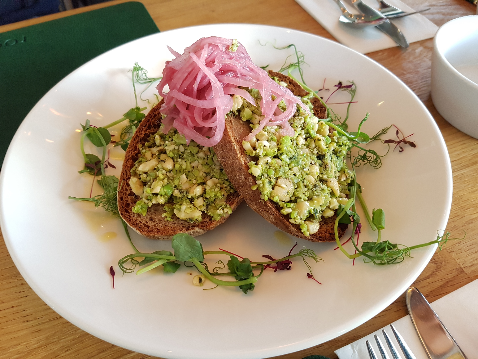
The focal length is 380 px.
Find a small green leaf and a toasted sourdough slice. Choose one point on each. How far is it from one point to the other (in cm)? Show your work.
Small green leaf: pixel (241, 271), depth ≈ 21.8 cm
Toasted sourdough slice: pixel (247, 180), depth ≈ 22.3 cm
Difference in the image plane ≈ 5.2 cm
Depth difference = 22.3 - 21.8 = 0.5 cm
Total distance = √(difference in the image plane² + depth difference²) = √(5.2² + 0.5²) = 5.2 cm
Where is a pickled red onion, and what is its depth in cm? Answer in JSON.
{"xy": [215, 88], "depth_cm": 22.0}
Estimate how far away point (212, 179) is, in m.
0.241
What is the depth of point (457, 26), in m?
0.304
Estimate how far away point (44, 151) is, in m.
0.254
